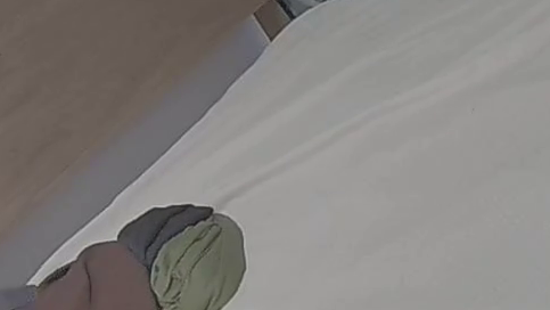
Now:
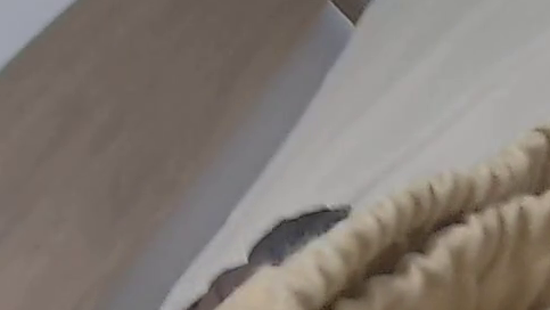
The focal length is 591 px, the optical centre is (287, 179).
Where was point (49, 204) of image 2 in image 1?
out of view
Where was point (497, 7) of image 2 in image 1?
[383, 57]
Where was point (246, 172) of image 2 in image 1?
[140, 160]
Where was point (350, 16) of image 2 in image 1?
[268, 32]
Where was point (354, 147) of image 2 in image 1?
[233, 157]
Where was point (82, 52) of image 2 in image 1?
[9, 21]
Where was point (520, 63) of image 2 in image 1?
[382, 112]
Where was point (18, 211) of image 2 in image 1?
out of view
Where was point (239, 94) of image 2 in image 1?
[147, 87]
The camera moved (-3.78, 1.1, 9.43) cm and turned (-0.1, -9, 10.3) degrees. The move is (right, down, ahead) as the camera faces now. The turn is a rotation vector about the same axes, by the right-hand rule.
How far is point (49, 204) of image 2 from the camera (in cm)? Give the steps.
Same point in image 1: out of view, so can't triangulate
Estimated depth ≈ 95.5 cm
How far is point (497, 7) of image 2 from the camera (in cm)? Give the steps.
Same point in image 1: (383, 57)
Lens distortion: too large to triangulate
Estimated depth ≈ 74.9 cm
